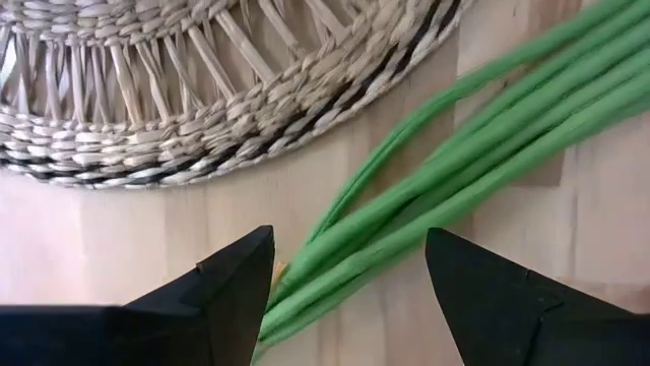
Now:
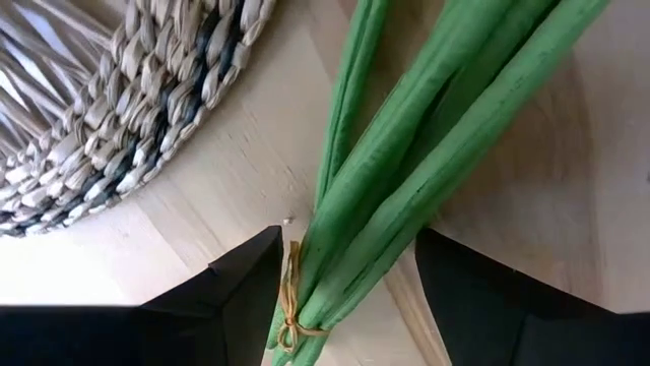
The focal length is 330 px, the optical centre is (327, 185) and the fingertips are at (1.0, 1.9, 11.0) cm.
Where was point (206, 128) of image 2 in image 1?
[254, 168]
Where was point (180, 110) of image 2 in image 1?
[249, 150]
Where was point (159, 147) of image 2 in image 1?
[218, 166]
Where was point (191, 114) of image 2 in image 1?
[253, 155]
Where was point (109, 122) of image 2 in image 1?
[194, 136]
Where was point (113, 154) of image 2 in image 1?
[181, 155]
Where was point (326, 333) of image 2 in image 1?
[264, 349]
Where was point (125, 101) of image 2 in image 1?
[215, 129]
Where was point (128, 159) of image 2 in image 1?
[190, 163]
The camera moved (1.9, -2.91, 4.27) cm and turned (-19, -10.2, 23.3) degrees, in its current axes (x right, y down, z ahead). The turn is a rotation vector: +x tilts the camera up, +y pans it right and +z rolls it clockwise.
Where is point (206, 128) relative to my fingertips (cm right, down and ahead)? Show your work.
In image 1: (254, 168)
Lens distortion: small
With the camera's turn undone = (254, 168) rotated by (19, 10.2, -23.3) degrees = (287, 77)
Disparity in x = 287 - 206 = 81 px
Pixels from centre = 287 - 327 = -40 px
Depth = (focal length · move right - pixels from centre · move ahead) / disparity = (330 · 1.9 - (-40) · 4.27) / 81 = (627 - (-170.8)) / 81 = 797.8 / 81 = 9.8 cm
Right of the camera = (x - centre x) · depth / focal length = (206 - 327) · 9.8 / 330 = -3.6 cm
Down from the camera = (y - centre y) · depth / focal length = (128 - 185) · 9.8 / 330 = -1.7 cm
Offset = (right, down, depth) - fingertips = (-3.6, -1.7, 9.8) - (1.0, 1.9, 11.0) = (-4.6, -3.6, -1.2) cm
Is that point where the fingertips would close? no
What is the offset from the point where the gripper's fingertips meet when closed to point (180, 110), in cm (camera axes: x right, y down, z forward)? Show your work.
In image 1: (249, 150)
Lens distortion: small
With the camera's turn undone = (249, 150) rotated by (19, 10.2, -23.3) degrees = (274, 62)
Disparity in x = 274 - 180 = 94 px
Pixels from centre = 274 - 327 = -53 px
Depth = (focal length · move right - pixels from centre · move ahead) / disparity = (330 · 1.9 - (-53) · 4.27) / 94 = (627 - (-226.31)) / 94 = 853.31 / 94 = 9.1 cm
Right of the camera = (x - centre x) · depth / focal length = (180 - 327) · 9.1 / 330 = -4.1 cm
Down from the camera = (y - centre y) · depth / focal length = (110 - 185) · 9.1 / 330 = -2.1 cm
Offset = (right, down, depth) - fingertips = (-4.1, -2.1, 9.1) - (1.0, 1.9, 11.0) = (-5.1, -4.0, -1.9) cm
Is that point where the fingertips would close? no
